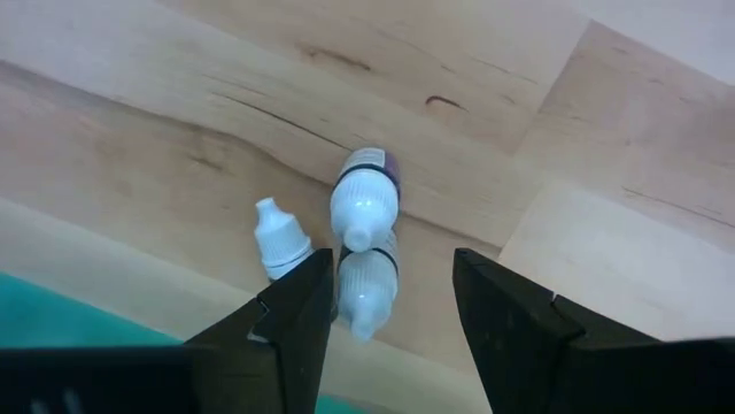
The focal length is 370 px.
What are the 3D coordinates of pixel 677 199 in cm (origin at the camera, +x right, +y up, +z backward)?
(10.3, 0.2, -12.2)

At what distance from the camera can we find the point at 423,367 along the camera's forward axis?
0.506 feet

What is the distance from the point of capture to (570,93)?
0.113 m

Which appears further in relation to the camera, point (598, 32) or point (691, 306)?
point (691, 306)

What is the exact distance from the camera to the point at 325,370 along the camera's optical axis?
0.520 feet

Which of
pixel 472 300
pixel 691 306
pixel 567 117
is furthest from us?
pixel 691 306

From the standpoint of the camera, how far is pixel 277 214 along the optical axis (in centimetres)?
12.1

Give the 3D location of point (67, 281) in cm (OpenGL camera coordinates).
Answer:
(-12.2, -3.1, -15.0)

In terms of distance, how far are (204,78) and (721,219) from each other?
17.6 centimetres

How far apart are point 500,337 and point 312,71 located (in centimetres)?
9.0

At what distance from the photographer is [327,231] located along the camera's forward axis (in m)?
0.135

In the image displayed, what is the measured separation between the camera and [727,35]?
0.104 metres

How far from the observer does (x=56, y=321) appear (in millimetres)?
148

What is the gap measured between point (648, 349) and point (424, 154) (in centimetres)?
8.6

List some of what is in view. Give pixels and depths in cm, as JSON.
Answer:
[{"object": "pale wooden counter", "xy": [642, 253], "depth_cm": 13.0}]

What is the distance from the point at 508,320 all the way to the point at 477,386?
0.098 meters

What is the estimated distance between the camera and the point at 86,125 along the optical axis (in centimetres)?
12.7

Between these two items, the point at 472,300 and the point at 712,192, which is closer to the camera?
the point at 472,300
